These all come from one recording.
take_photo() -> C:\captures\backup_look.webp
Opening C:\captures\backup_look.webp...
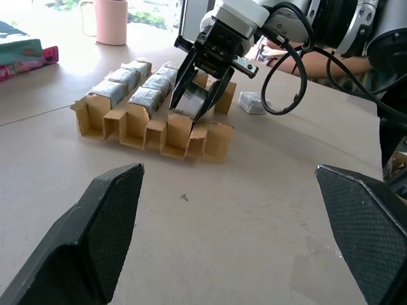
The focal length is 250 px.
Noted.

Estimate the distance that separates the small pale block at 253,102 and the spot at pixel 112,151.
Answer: around 23.7 centimetres
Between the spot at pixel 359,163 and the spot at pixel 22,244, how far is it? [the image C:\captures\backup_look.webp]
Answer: around 39.4 centimetres
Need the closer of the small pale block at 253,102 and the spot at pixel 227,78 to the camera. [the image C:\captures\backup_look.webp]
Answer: the spot at pixel 227,78
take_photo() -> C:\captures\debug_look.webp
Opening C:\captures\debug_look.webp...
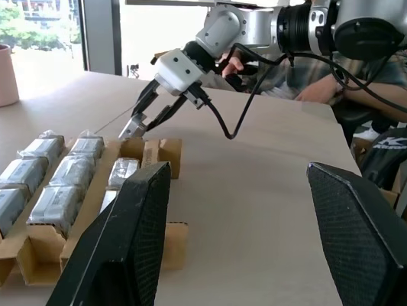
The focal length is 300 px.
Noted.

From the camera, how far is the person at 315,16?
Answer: around 33.2 centimetres
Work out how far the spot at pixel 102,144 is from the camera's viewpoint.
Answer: around 33.9 centimetres
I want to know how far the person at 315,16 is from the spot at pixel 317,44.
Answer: around 3.1 centimetres
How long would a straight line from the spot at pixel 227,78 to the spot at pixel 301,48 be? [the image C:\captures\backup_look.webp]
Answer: around 11.5 centimetres
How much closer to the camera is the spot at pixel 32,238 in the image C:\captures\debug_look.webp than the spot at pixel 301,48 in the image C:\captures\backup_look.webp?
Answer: 9.3 centimetres
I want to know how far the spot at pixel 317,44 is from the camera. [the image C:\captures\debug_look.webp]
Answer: around 34.5 centimetres
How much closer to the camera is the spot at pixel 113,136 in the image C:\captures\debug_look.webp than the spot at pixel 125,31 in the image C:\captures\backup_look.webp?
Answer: 13.5 centimetres
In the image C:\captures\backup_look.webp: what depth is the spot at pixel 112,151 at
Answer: around 26.6 centimetres
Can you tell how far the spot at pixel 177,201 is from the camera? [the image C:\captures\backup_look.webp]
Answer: around 22.7 centimetres
